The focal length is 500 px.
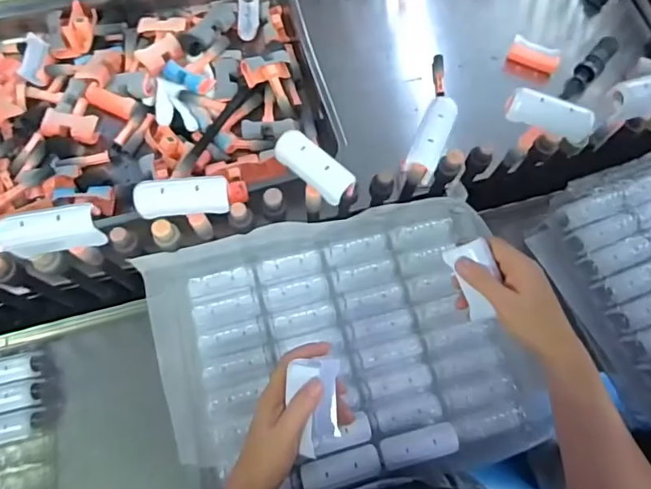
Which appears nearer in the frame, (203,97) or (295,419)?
(295,419)

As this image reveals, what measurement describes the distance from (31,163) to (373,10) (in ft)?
2.57

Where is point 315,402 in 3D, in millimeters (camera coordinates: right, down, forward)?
(-8, 132, 431)

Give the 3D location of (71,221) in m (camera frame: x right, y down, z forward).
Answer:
(-0.209, -0.019, 0.419)

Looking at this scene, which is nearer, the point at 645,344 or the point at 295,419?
the point at 295,419

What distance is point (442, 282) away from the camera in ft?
1.89

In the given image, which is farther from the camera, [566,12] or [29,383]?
[566,12]

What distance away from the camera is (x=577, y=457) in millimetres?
426

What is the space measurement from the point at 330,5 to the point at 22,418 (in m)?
0.94

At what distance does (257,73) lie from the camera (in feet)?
2.39

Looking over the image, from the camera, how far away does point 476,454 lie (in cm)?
52.8

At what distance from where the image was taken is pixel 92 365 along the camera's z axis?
0.63 meters

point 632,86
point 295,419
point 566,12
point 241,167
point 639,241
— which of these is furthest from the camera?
point 566,12

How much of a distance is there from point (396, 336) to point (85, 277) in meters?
0.36

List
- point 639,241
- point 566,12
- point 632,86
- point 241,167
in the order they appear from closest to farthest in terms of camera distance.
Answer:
point 632,86 < point 639,241 < point 241,167 < point 566,12

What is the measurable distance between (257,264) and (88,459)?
293 millimetres

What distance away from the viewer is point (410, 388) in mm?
545

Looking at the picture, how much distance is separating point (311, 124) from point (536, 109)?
13.97 inches

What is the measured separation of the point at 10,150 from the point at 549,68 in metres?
0.81

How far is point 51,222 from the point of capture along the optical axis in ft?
1.36

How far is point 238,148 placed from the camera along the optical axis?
73.1 cm

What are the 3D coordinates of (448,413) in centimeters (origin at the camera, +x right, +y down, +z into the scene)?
(12.8, 17.4, 52.7)

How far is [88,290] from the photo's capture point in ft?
1.97
